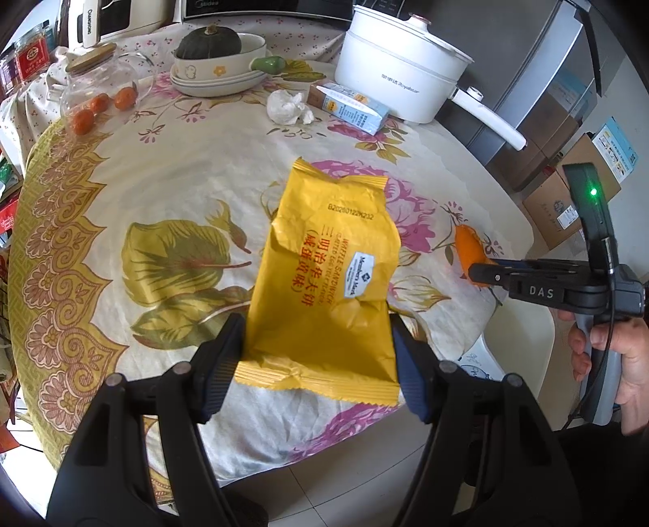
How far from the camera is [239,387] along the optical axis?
153 millimetres

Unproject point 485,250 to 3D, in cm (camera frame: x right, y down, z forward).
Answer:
(22.4, -0.6, 27.0)

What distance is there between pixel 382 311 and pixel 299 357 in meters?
0.040

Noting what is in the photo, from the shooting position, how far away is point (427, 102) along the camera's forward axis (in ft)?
1.080

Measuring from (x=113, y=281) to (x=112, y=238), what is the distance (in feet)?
0.146

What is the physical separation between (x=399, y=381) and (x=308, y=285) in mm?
57

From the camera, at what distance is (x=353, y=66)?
322mm

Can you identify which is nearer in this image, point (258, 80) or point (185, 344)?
point (185, 344)

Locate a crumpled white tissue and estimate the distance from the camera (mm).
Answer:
(288,106), 264 mm

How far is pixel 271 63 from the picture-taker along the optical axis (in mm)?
260

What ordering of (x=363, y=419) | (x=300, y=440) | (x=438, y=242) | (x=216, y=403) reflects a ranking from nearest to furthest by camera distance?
(x=216, y=403), (x=300, y=440), (x=363, y=419), (x=438, y=242)

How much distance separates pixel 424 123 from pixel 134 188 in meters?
0.491

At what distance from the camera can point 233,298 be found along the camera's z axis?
183 millimetres

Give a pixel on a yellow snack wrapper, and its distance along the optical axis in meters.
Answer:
[325, 276], 0.111 meters

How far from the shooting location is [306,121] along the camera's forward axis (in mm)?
298

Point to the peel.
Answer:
(467, 247)

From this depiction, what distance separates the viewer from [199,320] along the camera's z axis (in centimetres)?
16.8

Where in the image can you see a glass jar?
(102, 93)

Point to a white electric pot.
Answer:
[402,77]

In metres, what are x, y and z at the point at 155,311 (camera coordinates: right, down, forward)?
(-0.123, 0.044, 0.161)

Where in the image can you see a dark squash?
(211, 41)

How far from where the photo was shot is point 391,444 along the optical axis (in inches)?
15.85

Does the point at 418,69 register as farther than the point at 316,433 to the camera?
Yes
